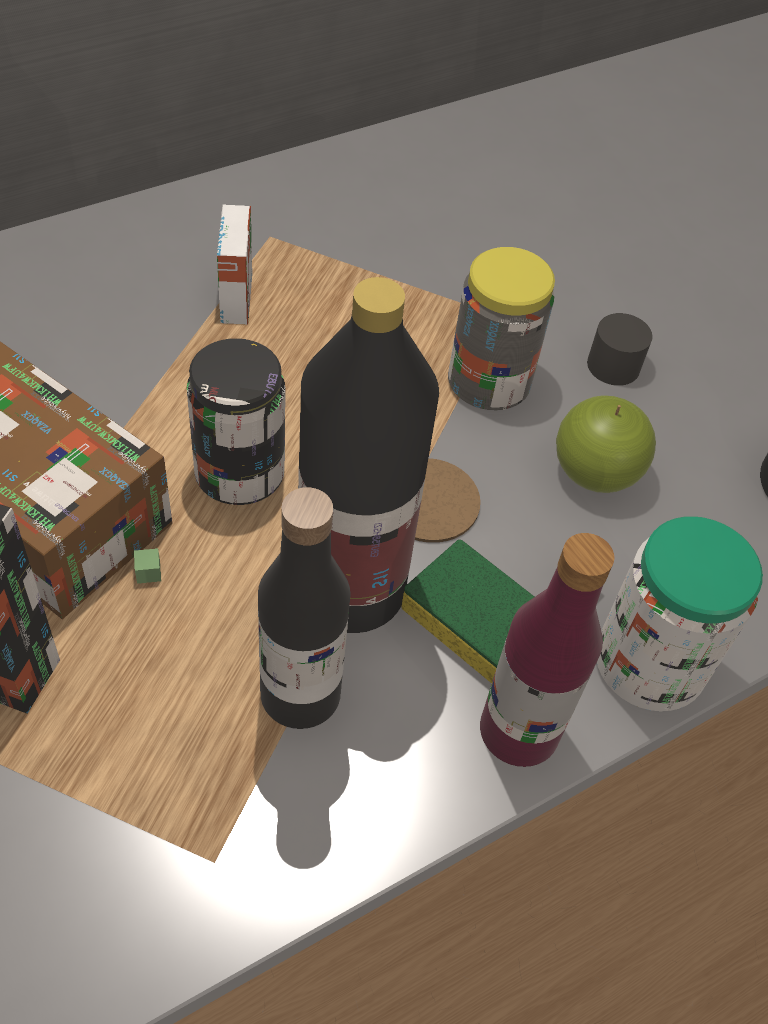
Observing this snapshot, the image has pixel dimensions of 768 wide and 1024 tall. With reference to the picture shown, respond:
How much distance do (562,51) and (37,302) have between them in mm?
745

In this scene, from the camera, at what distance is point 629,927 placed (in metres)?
1.620

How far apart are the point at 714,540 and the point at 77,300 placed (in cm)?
63.3

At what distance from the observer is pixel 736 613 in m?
0.751

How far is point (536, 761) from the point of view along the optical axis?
0.818m

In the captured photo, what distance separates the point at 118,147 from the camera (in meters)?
1.172

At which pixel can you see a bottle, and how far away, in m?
(303, 617), 0.708 m

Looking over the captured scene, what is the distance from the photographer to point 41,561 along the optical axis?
80.5 centimetres

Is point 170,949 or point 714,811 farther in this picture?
point 714,811

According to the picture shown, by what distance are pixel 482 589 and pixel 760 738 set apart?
1123 mm

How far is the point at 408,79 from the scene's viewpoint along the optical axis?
1.307m

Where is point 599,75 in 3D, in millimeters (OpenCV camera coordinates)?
(260, -526, 1363)

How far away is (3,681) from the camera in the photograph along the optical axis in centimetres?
78.3

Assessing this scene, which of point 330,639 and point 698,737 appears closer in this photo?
point 330,639

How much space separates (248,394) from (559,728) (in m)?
0.332

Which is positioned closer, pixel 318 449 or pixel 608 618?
pixel 318 449

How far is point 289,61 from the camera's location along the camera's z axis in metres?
1.203

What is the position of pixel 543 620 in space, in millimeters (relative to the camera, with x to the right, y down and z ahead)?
(98, 67, 696)
